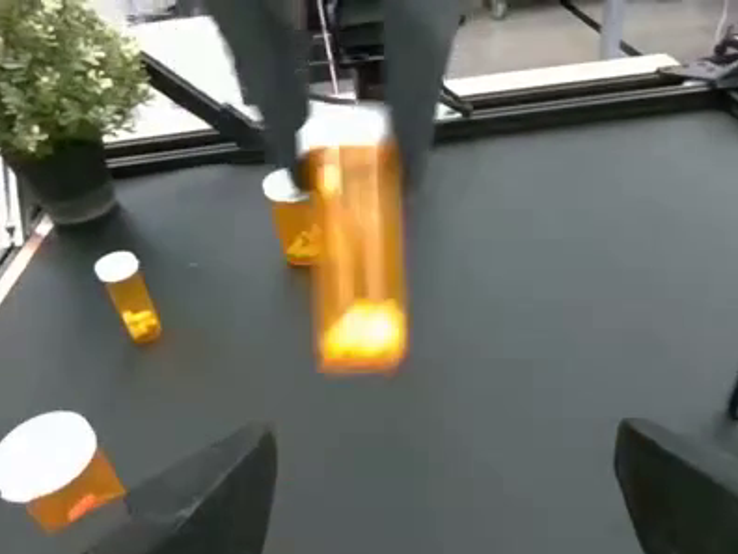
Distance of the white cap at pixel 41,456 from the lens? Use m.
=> Around 0.276 meters.
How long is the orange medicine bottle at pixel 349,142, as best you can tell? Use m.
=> Around 0.066 meters.
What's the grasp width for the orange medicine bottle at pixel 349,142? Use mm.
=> Around 21 millimeters.
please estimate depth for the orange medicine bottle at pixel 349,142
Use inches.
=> Around 5.8 inches.
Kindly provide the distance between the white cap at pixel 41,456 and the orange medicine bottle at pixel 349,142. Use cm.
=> Around 22.2 centimeters.
